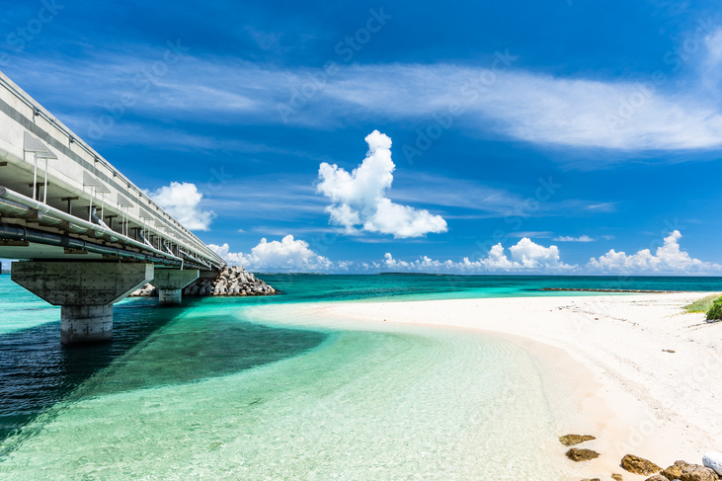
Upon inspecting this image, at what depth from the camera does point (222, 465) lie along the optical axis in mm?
7699

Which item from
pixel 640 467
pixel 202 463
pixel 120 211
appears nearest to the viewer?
pixel 640 467

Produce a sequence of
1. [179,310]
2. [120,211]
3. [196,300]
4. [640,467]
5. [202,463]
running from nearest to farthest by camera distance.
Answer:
[640,467] → [202,463] → [120,211] → [179,310] → [196,300]

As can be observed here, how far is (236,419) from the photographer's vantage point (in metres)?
10.4

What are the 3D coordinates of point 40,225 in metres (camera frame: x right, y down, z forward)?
(-10.08, -0.38, 13.28)

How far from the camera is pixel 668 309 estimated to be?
2956 cm

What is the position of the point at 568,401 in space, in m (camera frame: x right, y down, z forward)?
(6.13, 4.78, 10.77)

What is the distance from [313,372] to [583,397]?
9606 mm

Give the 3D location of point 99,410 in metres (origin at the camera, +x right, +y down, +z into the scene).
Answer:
(-7.41, 4.92, 11.49)

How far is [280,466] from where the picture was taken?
7585 millimetres

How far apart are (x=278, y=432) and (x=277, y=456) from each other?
1.37 metres

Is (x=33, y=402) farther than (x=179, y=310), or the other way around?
(x=179, y=310)

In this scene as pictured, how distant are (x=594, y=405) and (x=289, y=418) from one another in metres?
8.46

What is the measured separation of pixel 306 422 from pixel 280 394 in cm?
283

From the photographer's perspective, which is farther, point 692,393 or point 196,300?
point 196,300

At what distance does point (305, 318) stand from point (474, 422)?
27046 mm

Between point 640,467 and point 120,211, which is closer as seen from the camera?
point 640,467

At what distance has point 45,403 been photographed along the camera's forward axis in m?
12.3

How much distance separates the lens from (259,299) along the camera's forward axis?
59098 mm

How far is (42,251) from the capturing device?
19743 mm

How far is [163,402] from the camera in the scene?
471 inches

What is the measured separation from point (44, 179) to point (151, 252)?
1325 cm

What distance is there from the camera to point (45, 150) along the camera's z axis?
30.2ft
